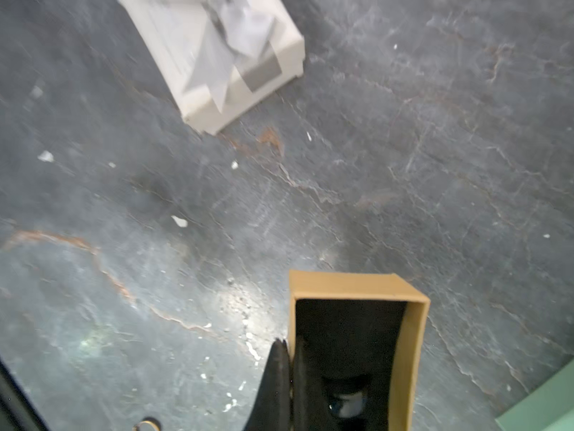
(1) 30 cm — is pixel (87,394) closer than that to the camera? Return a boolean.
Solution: True
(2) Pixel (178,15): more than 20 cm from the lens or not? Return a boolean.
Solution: False
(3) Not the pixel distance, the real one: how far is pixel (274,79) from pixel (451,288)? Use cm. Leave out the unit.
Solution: 16.0
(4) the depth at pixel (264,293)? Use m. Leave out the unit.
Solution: 0.165
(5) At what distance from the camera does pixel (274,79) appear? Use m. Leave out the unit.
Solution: 0.143
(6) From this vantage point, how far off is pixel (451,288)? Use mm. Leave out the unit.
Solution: 147
